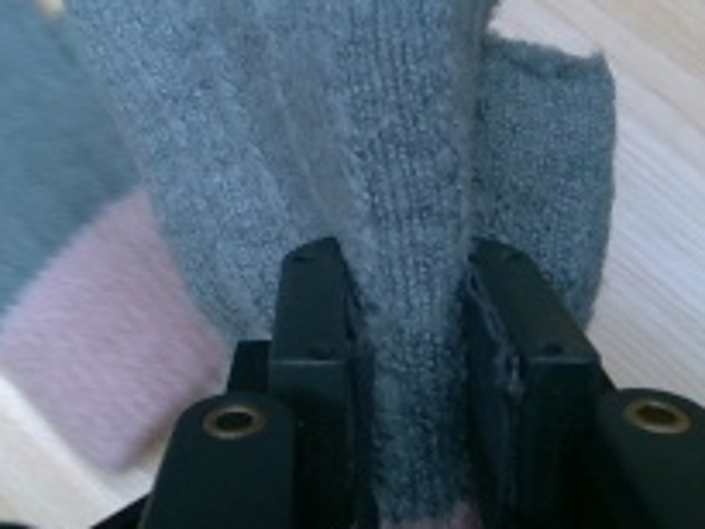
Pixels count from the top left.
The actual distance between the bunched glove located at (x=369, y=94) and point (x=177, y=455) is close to 0.050 m.
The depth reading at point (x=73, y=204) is 0.213 m.
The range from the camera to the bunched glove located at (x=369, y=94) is 0.092 m.
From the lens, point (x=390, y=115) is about 0.092 m away.
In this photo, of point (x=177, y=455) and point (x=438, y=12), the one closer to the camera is point (x=177, y=455).
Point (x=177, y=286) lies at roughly 0.188 m from the camera.
